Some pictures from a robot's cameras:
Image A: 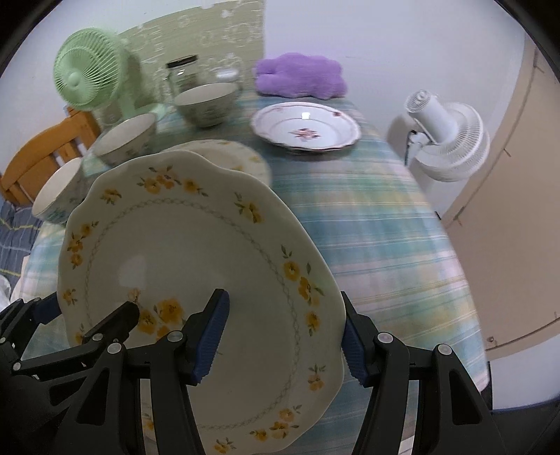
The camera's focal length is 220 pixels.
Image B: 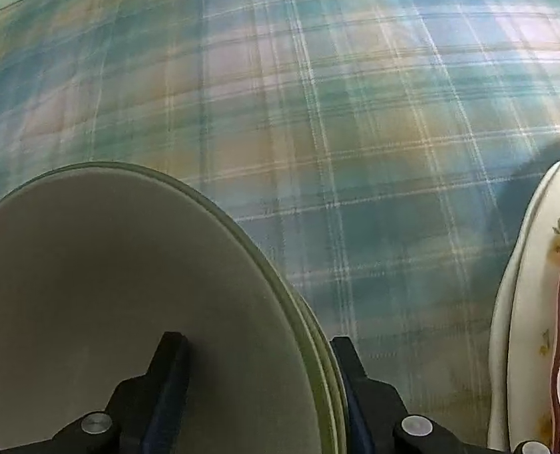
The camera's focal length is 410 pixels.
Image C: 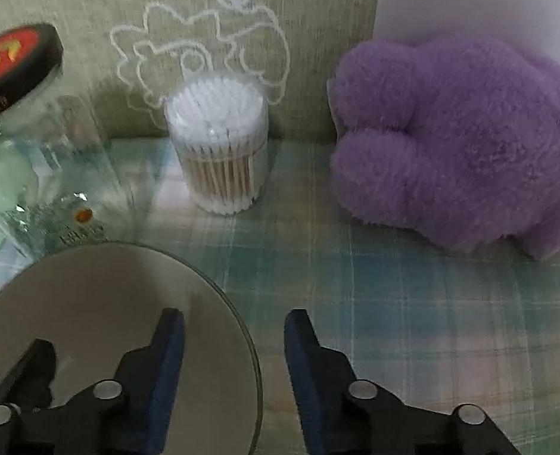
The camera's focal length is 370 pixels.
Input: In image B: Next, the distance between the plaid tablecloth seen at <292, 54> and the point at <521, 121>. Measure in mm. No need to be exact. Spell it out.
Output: one hundred thirty millimetres
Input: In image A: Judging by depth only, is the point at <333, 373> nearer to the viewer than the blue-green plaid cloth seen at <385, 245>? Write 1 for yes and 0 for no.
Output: 1
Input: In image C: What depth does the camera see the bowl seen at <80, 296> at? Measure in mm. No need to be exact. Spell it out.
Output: one hundred forty-two millimetres
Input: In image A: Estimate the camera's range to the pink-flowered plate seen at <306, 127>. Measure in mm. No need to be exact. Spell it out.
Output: three hundred forty millimetres
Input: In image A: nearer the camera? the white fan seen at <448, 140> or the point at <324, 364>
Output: the point at <324, 364>
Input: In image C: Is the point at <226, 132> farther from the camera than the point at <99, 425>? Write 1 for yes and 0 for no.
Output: 1
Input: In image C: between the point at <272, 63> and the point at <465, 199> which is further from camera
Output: the point at <272, 63>
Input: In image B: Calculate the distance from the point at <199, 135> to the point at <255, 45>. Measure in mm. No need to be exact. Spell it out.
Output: sixty-eight millimetres
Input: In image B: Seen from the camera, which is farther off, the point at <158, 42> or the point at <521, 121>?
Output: the point at <158, 42>
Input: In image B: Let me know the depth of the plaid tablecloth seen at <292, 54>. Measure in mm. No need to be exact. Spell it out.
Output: two hundred eighteen millimetres
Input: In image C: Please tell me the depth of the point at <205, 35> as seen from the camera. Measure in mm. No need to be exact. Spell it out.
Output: two hundred fifteen millimetres
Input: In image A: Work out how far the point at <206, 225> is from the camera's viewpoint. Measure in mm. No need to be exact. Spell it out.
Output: one hundred thirteen millimetres
